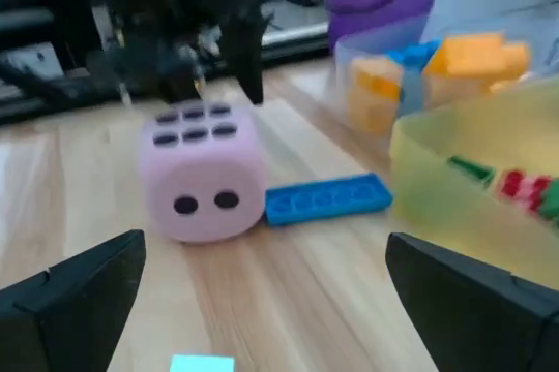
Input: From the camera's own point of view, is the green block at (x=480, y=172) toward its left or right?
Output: Right
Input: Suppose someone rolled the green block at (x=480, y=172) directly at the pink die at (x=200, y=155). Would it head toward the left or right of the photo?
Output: Left
